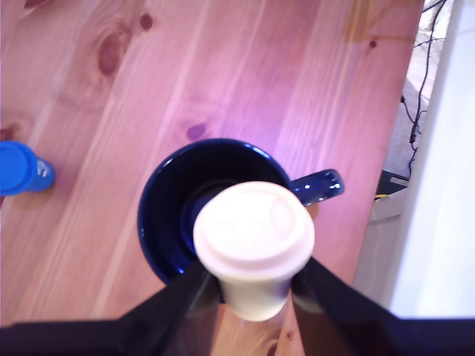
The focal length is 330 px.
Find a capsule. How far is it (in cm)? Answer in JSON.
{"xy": [253, 236], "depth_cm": 9.6}
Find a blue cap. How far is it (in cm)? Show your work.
Pixel: (20, 168)
Opposite edges: (27, 146), (27, 191)
Apparent span = 191 − 146 = 45 px
Physical span ≈ 3.1 cm
Depth = focal length × physical span ÷ apparent span = 330 × 3.1 ÷ 45 = 22.7 cm
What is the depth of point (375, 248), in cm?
26.9
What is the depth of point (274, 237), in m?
0.096
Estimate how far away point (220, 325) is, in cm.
25.0
